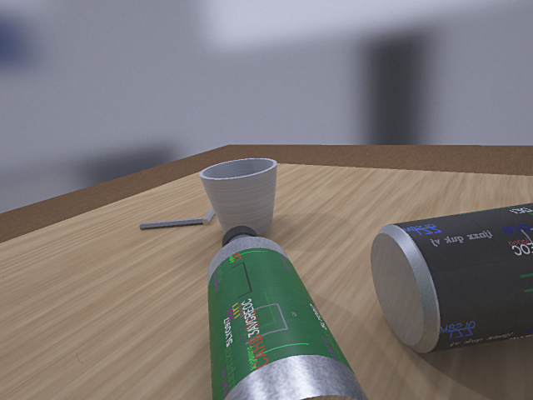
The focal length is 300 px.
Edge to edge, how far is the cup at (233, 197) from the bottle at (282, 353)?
53 mm.
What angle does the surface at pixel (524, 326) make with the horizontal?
78 degrees.
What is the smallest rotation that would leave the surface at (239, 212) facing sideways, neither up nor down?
12 degrees.
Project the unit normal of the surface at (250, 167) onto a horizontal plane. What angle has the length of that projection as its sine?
81 degrees.
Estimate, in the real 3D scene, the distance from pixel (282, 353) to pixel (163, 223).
290 mm.
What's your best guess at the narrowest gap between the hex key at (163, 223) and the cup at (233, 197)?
21 mm.
